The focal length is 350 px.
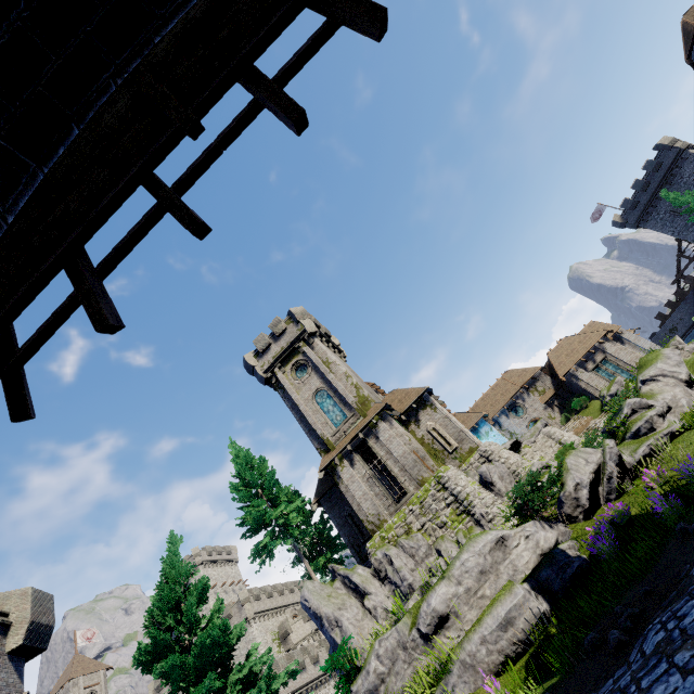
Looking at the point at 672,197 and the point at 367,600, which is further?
the point at 672,197

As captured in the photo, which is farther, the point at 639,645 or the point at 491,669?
the point at 491,669

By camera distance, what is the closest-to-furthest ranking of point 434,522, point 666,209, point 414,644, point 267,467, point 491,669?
point 491,669, point 414,644, point 434,522, point 267,467, point 666,209

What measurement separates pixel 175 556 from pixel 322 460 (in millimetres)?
11763

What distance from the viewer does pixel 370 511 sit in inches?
882

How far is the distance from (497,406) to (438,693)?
37.1 m

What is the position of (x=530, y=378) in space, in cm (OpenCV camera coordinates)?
(2185, 380, 4125)

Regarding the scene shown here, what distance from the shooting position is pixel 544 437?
1099 inches

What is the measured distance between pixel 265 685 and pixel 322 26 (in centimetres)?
1646

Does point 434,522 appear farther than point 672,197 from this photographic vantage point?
No

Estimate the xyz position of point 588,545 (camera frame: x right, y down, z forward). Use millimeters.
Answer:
(6486, 5349, 9328)

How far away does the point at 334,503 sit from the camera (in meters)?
27.1

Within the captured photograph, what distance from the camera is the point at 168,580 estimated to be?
14695mm

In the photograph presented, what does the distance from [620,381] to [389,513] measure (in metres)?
23.9

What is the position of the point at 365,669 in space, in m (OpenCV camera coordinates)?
(0.50, 8.53, 9.18)

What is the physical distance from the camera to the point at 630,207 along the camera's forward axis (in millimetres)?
50344

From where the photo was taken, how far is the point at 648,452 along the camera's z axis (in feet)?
38.6

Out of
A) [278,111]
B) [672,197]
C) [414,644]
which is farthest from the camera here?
[672,197]

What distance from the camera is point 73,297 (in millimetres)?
3279

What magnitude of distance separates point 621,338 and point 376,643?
42562mm

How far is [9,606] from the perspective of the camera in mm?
12195

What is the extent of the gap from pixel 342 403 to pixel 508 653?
64.4 feet

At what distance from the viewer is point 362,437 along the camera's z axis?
24438mm
